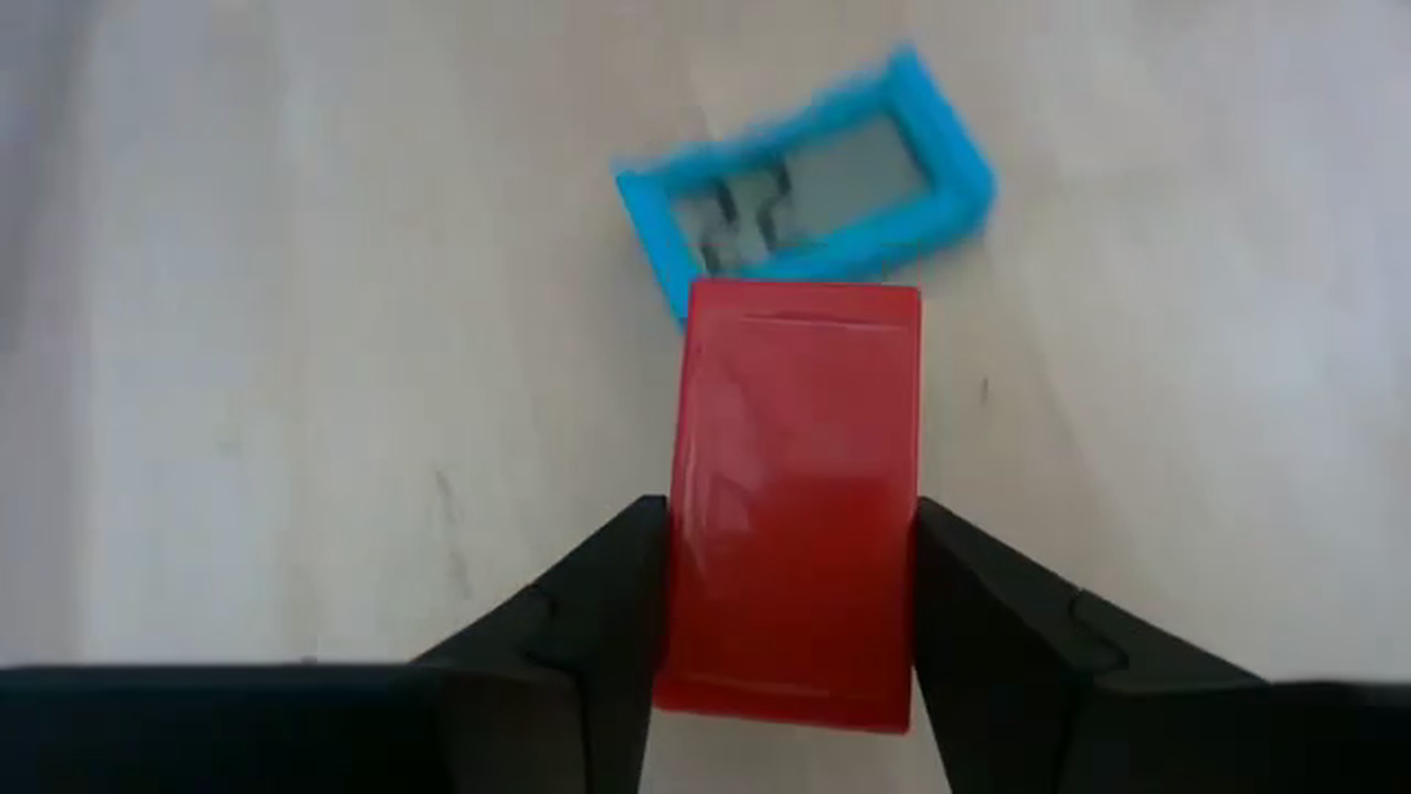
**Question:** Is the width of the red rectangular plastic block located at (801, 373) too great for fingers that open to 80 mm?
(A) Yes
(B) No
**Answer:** (B)

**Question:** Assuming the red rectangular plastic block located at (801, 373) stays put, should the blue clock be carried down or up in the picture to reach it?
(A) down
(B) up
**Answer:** (A)

